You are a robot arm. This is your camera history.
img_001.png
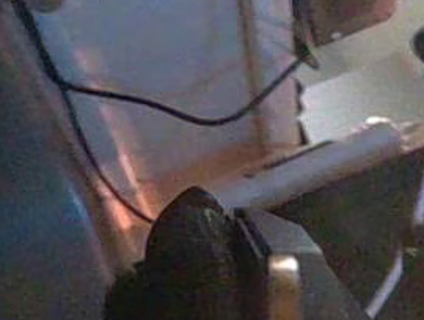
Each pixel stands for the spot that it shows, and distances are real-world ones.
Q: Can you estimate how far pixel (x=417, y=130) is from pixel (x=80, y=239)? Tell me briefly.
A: I get 36.5 centimetres.
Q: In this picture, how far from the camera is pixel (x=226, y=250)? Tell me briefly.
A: The camera is 8.0 centimetres from pixel (x=226, y=250).
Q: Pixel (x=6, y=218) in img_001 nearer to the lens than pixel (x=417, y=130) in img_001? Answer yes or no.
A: yes
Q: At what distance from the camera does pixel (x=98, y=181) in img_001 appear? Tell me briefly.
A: 63.1 centimetres or so.
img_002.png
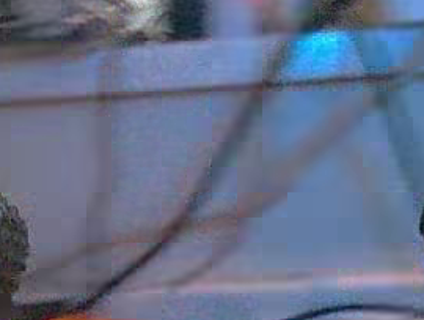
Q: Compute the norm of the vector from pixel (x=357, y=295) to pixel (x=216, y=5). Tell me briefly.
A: Approximately 26.7 centimetres.
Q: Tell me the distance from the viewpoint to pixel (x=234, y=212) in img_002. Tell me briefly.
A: 51.0 centimetres.
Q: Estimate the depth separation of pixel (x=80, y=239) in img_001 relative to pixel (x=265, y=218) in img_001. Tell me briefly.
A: Roughly 44.2 centimetres.
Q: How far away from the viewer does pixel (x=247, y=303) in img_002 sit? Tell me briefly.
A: It's roughly 51.8 centimetres from the lens.
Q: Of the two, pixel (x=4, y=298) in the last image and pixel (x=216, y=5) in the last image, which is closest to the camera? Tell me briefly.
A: That would be pixel (x=4, y=298) in the last image.
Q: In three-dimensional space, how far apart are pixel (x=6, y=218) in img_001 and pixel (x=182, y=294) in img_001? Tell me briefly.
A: approx 46.5 centimetres
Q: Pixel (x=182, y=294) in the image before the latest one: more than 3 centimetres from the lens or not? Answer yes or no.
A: yes
